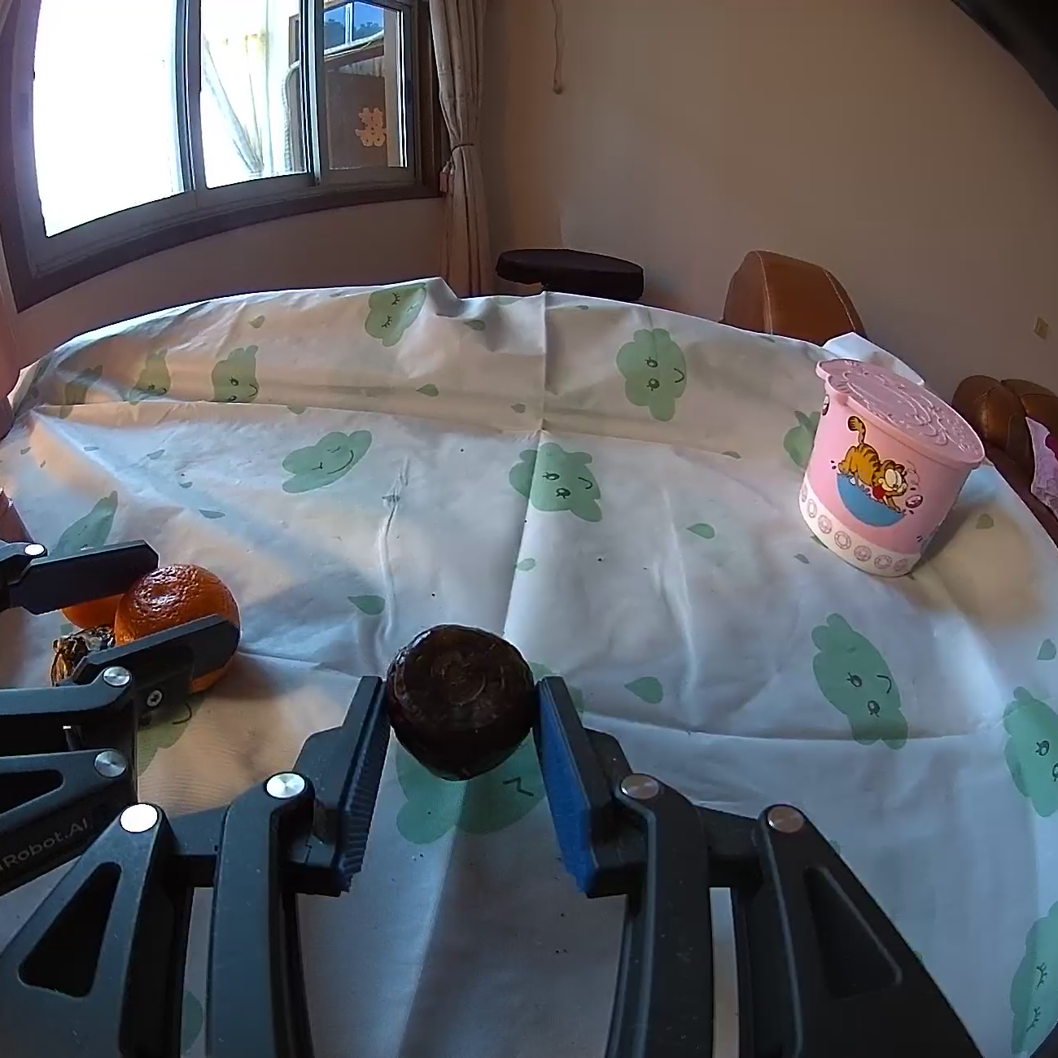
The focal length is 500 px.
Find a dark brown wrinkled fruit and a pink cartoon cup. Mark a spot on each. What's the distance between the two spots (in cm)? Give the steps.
Dark brown wrinkled fruit: at (458, 688), depth ≈ 11.2 cm
Pink cartoon cup: at (879, 442), depth ≈ 15.9 cm
Offset across the image ≈ 20.5 cm
Depth offset = 15.9 - 11.2 = 4.7 cm
Total distance = sqrt(offset across the image^2 + depth offset^2) = sqrt(20.5^2 + 4.7^2) = 21.0 cm
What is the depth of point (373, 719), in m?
0.102
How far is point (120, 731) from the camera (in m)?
0.092
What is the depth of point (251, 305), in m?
0.337
